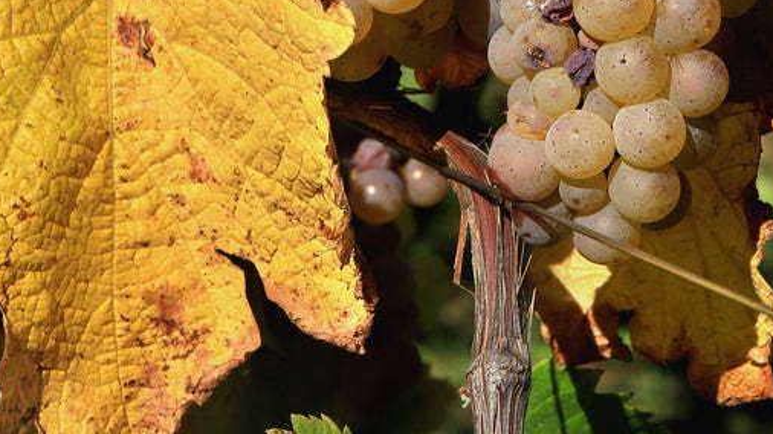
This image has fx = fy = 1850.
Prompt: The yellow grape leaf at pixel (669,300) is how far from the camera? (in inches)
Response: 14.6 in.

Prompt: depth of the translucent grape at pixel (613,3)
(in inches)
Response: 12.4 in.

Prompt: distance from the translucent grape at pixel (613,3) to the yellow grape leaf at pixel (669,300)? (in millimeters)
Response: 82 mm.

